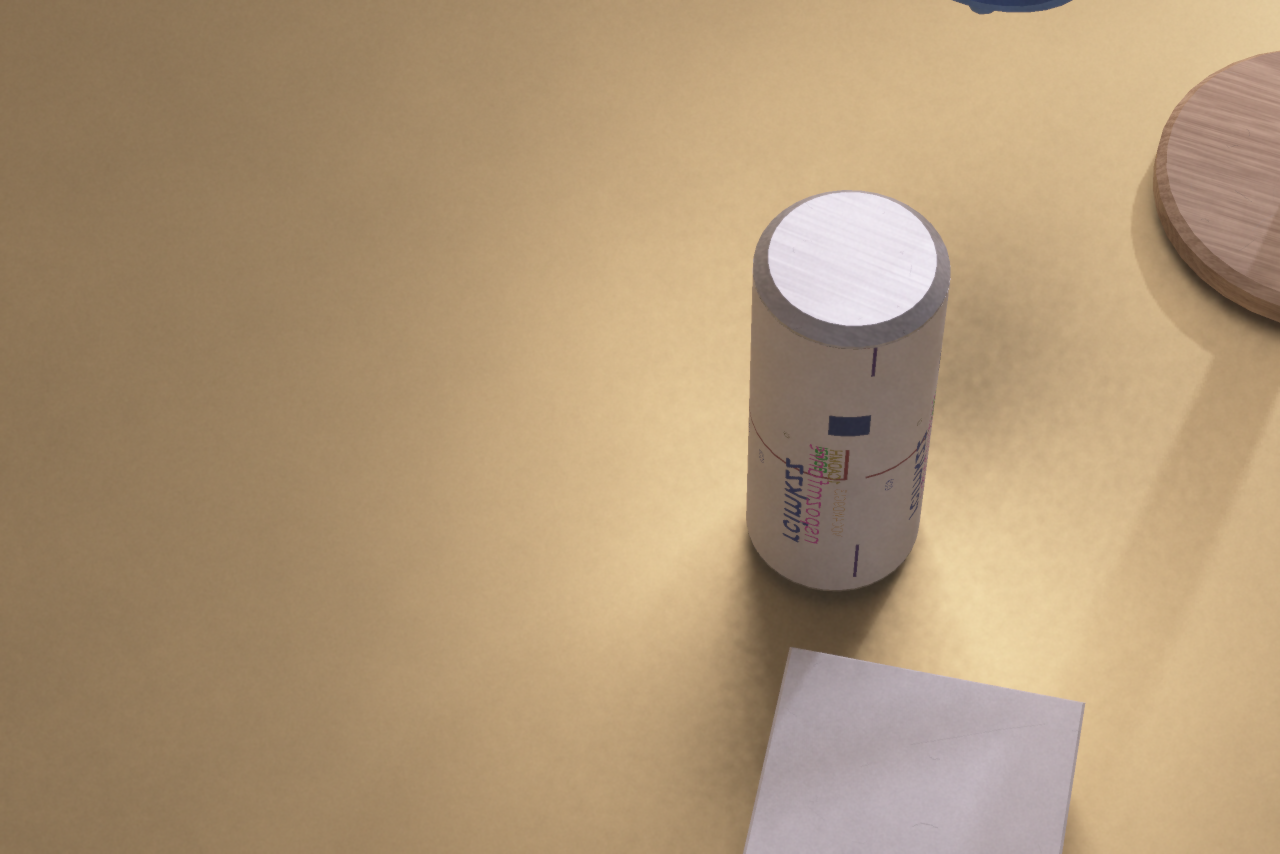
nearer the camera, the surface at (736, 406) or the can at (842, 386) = can at (842, 386)
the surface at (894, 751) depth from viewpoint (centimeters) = 74
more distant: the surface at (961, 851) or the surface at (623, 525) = surface at (623, 525)
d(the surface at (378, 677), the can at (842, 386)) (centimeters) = 18
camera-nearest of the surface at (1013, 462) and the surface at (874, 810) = surface at (874, 810)
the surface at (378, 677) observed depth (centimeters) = 81
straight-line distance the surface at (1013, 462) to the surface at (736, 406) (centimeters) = 9
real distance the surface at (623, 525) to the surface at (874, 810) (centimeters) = 15
